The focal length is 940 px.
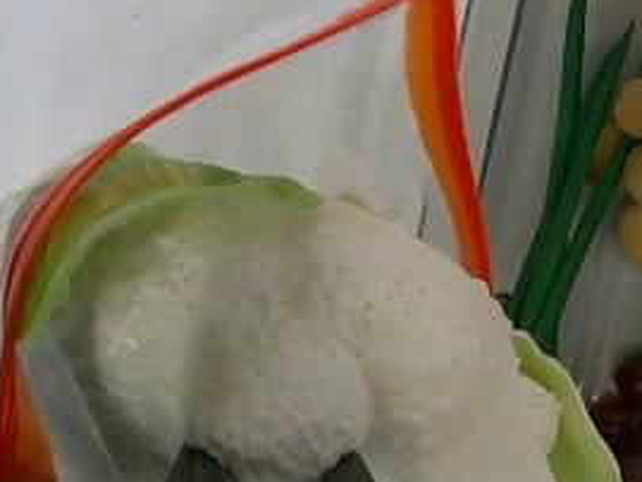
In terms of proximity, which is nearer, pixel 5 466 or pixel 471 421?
pixel 5 466

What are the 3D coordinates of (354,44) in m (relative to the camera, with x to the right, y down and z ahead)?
(0.013, -0.077, 0.381)

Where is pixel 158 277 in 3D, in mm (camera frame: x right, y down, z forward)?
(-26, 6, 148)

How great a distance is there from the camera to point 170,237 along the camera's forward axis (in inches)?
6.09

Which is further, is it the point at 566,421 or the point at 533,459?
the point at 566,421

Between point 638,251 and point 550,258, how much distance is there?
31 mm

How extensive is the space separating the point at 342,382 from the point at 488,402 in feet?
0.11

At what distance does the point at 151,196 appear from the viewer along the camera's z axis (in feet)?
0.54

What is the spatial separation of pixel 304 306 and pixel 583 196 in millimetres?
229

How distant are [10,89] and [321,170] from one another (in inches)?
6.11

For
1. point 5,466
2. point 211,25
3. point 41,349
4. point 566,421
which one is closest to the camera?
point 5,466

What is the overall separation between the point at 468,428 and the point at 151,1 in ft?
1.02

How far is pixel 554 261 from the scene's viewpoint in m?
0.33

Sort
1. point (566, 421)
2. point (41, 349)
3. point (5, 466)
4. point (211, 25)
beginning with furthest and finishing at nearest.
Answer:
point (211, 25), point (566, 421), point (41, 349), point (5, 466)

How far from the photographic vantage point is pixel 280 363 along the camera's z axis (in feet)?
0.44

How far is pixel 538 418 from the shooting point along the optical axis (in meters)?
0.17

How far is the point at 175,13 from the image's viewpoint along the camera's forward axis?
411mm

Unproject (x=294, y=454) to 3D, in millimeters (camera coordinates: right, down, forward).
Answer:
(-4, 30, 129)

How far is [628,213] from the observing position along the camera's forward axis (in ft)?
1.08

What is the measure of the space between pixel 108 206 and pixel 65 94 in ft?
0.89

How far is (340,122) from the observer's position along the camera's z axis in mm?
374

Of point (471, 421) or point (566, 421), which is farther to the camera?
point (566, 421)

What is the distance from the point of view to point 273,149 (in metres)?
0.37
